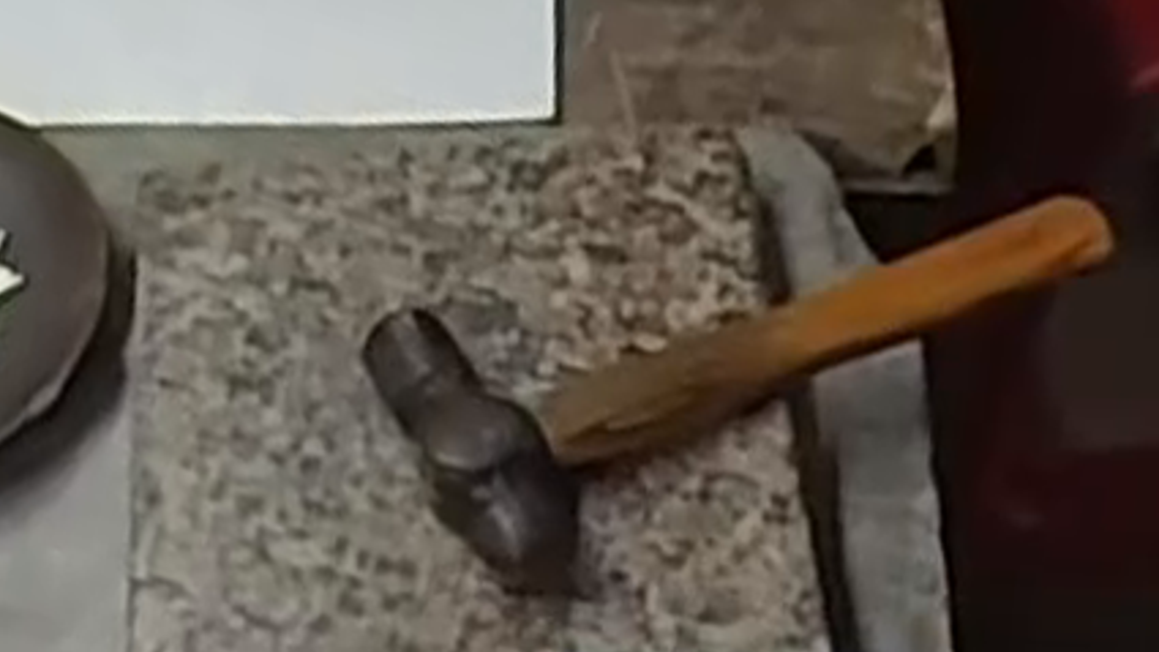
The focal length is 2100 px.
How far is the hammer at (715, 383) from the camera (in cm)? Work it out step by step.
Edges: (368, 374), (1111, 253)
True size across the view ~ 15.0 cm
Apparent size = sqrt((1111 - 368)**2 + (374 - 253)**2) = 753 px
Distance from the camera = focal length * true size / apparent size = 2100 * 15.0 / 753 = 41.8 cm
